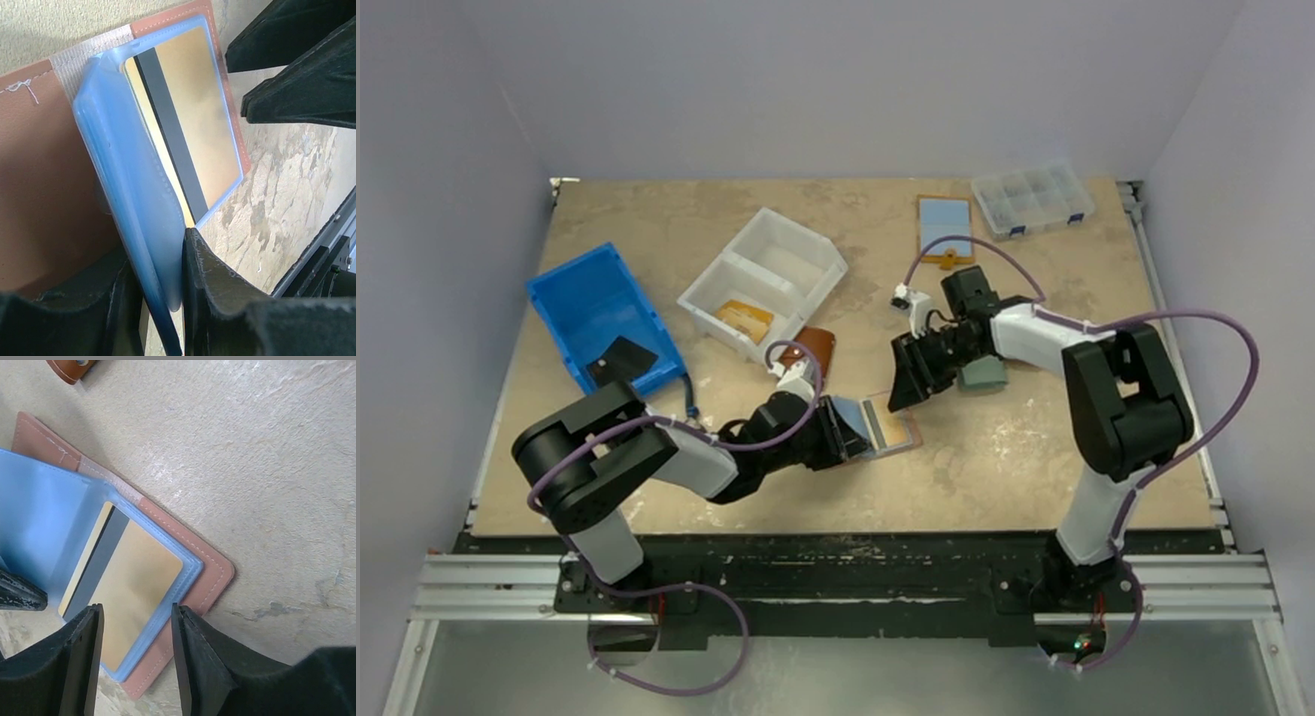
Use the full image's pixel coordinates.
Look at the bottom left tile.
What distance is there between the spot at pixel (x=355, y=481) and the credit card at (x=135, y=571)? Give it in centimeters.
10.3

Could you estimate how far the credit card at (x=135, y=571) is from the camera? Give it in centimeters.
16.7

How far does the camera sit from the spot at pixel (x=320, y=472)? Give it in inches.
5.0

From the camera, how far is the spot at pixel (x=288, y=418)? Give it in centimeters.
12.8

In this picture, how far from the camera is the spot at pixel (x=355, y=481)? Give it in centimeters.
12.2

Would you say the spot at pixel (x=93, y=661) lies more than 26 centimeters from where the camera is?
No.

